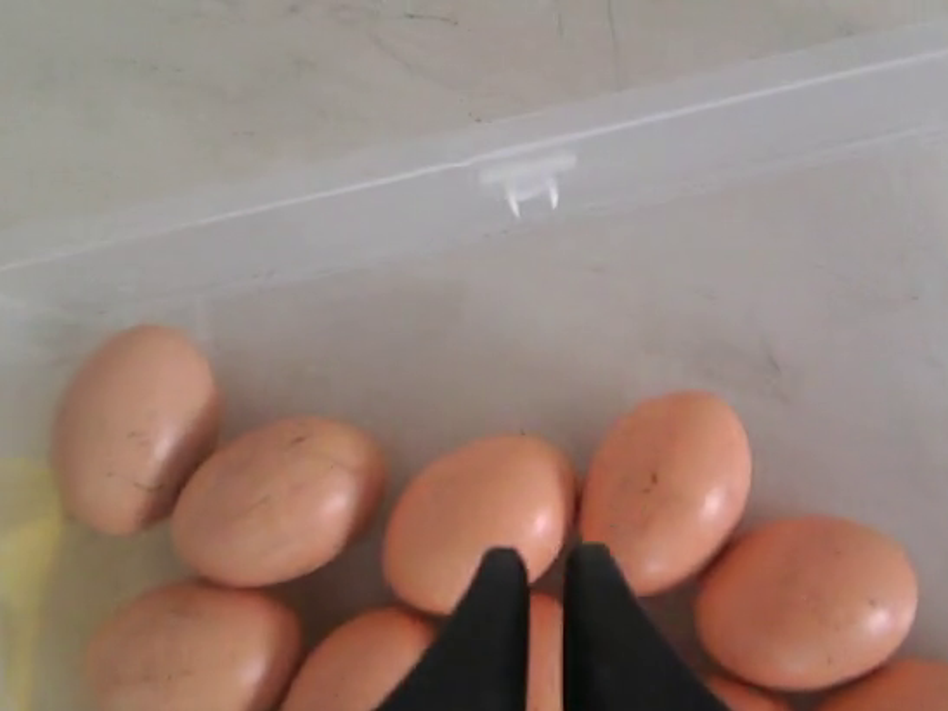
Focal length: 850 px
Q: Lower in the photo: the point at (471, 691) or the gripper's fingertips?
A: The point at (471, 691).
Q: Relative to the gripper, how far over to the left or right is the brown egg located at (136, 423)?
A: 0.109 m to the left.
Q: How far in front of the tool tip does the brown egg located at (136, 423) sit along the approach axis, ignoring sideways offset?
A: 0.111 m.
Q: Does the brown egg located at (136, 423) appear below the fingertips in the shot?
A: No.
